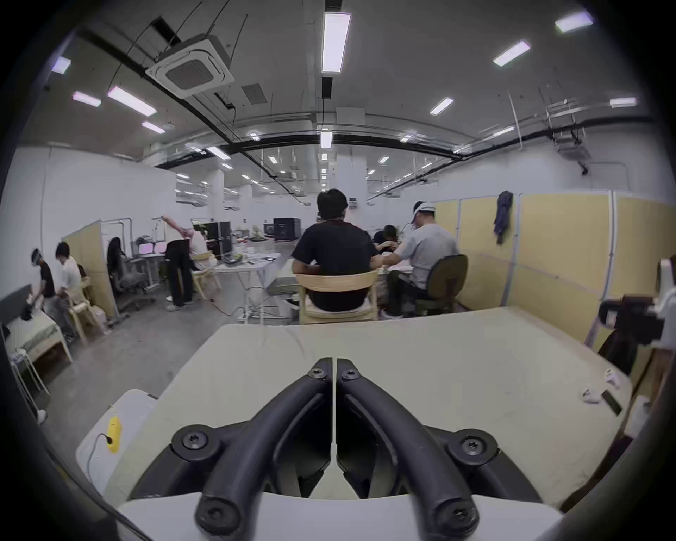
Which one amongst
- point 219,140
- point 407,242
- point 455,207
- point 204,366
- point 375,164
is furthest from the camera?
point 375,164

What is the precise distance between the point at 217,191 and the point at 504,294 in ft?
27.26

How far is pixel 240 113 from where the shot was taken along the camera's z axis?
4.90 metres

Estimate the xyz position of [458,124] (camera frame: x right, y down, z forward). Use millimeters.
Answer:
(4592, -5633, 5373)

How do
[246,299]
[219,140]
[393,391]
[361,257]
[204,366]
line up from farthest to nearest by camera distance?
[219,140] > [246,299] > [361,257] > [204,366] > [393,391]

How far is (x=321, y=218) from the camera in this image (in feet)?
4.30

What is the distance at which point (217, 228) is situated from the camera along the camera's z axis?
546.5 cm

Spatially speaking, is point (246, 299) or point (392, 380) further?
point (246, 299)

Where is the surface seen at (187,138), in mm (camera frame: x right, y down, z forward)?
(-5066, -4476, 4427)

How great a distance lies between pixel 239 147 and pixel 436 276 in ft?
21.22

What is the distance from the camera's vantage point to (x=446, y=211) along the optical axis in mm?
2521

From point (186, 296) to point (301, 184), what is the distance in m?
6.37

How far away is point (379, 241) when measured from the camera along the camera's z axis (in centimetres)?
341.4

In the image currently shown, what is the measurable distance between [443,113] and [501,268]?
6867 millimetres

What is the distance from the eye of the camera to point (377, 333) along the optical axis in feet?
3.09

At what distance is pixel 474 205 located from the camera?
1.93m

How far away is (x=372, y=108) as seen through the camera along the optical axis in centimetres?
537.9

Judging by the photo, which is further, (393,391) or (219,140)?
(219,140)

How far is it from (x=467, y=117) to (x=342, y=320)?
821.7cm

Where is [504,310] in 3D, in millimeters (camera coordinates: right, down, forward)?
(1134, 265, 1051)

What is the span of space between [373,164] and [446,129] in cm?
352.1

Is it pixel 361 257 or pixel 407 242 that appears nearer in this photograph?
pixel 361 257

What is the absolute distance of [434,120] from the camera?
18.254ft
